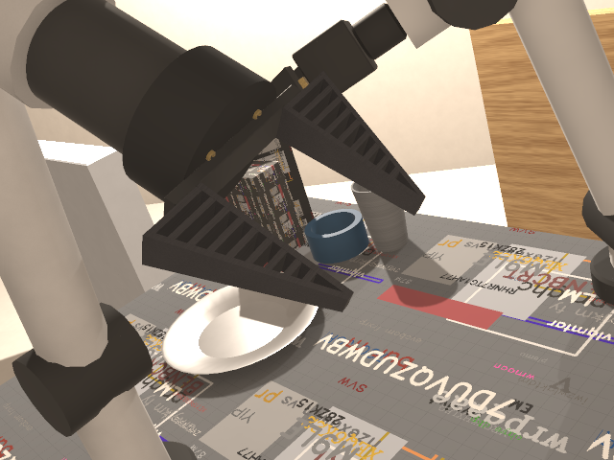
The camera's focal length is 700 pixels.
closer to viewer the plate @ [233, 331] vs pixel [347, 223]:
plate @ [233, 331]
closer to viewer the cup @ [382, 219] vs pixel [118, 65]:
pixel [118, 65]
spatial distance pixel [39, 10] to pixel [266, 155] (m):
0.922
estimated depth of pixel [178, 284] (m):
1.225
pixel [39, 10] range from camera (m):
0.304
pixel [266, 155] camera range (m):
1.224
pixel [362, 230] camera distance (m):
1.128
